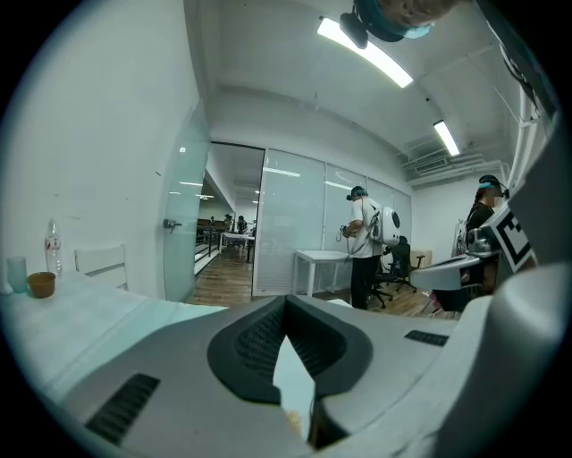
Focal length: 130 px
In this photo, of the spot at (363,207) and the spot at (324,275), the one closer to the camera is the spot at (363,207).
In this photo, of the spot at (188,215) and the spot at (340,179), the one closer to the camera is the spot at (188,215).
In this photo, of the spot at (329,224) and the spot at (368,241), the one closer to the camera is the spot at (368,241).
